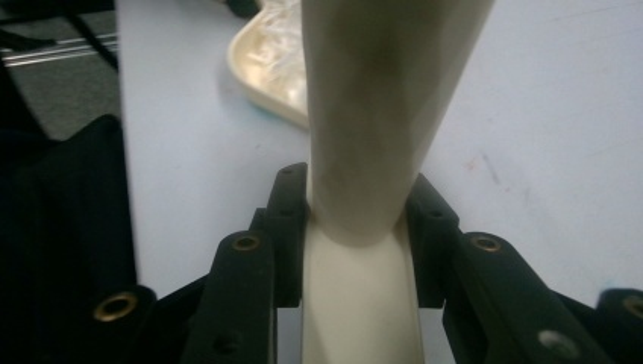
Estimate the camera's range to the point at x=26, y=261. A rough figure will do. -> About 20 cm
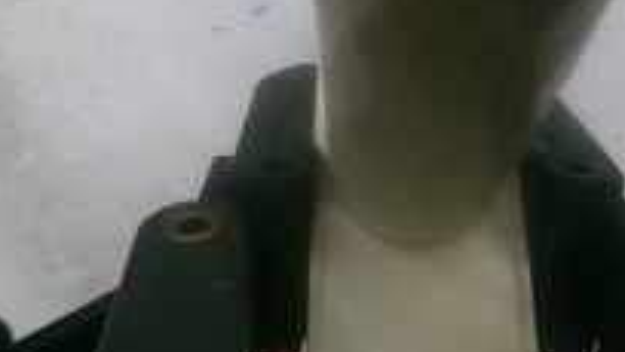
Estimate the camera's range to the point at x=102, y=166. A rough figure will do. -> About 23 cm
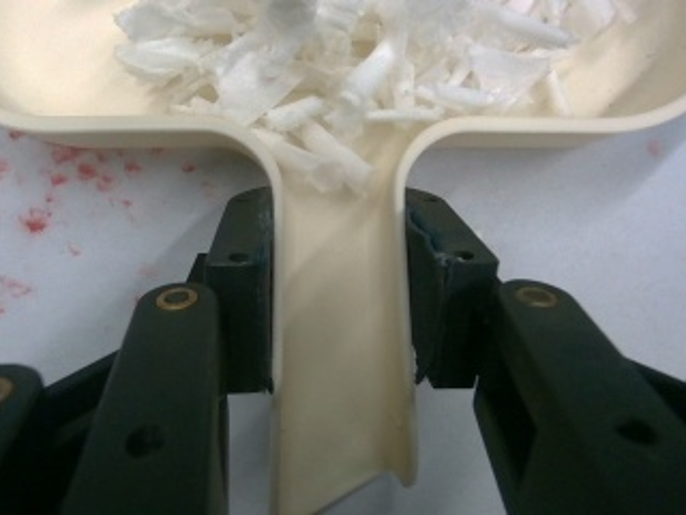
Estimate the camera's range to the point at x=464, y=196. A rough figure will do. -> About 11 cm
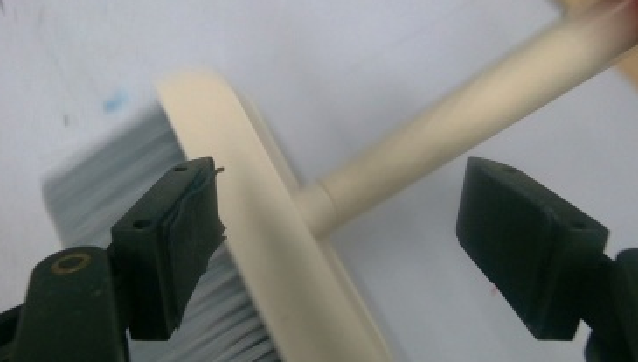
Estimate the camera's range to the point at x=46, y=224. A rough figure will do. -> About 16 cm
